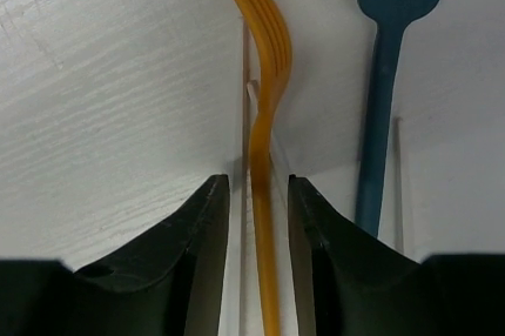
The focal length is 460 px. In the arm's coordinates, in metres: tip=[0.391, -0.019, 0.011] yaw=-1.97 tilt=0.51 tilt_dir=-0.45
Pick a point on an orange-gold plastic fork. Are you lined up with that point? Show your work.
Orange-gold plastic fork: at (263, 76)
Going straight down, the gripper lands at: (256, 180)
Gap right in the image ≈ 0.002 m
Gap up in the image ≈ 0.036 m
Image right, in the arm's axes = (cos(yaw), sin(yaw)) = (cos(-1.97), sin(-1.97)) = (-0.389, -0.921)
Image up, in the arm's axes = (-sin(yaw), cos(yaw)) = (0.921, -0.389)
Move = gap right × image right + gap up × image up = 0.002 × (-0.389, -0.921) + 0.036 × (0.921, -0.389) = (0.032, -0.016) m
New position = tip + move = (0.391, -0.019) + (0.032, -0.016) = (0.423, -0.035) m
Distance to move = √(0.032² + (-0.016)²) = 0.036 m
Lined up (within 0.02 m)? 0.036 ≥ 0.02, so no
